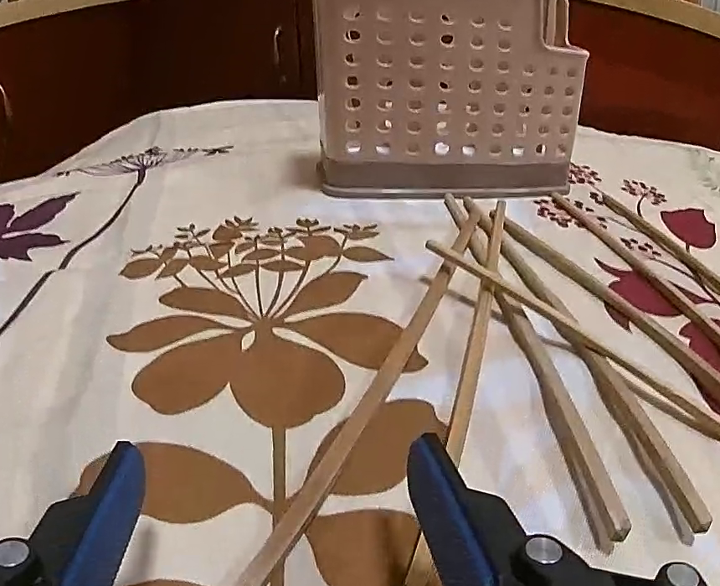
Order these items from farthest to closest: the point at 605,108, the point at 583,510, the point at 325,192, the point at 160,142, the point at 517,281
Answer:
the point at 605,108, the point at 160,142, the point at 325,192, the point at 517,281, the point at 583,510

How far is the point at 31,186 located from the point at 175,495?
343mm

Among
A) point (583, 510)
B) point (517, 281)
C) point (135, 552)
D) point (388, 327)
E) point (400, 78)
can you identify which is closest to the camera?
point (135, 552)

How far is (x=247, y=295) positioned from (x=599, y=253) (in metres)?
0.21

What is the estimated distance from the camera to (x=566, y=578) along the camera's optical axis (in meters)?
0.07

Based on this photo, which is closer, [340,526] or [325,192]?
[340,526]

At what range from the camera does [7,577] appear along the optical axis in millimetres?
57

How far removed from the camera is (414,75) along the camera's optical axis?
291 millimetres

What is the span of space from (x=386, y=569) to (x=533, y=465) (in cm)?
6.3

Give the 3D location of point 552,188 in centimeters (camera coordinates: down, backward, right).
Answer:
(-7.7, -35.4, 14.3)

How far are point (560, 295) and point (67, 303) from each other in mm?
247

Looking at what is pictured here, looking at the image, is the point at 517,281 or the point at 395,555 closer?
the point at 395,555

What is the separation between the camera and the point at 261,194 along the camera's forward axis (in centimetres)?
33.4

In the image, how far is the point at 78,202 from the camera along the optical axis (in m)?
0.33

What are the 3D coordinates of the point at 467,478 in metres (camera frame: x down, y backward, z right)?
(0.059, -0.157, 0.036)

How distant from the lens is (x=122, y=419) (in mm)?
167

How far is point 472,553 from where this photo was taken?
0.260 ft

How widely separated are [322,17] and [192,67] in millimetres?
740

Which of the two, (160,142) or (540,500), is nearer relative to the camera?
(540,500)

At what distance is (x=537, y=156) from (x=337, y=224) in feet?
0.50

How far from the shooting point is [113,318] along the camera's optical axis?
0.710ft

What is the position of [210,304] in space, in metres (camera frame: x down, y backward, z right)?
(0.005, -0.230, -0.069)

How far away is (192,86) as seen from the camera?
0.91m
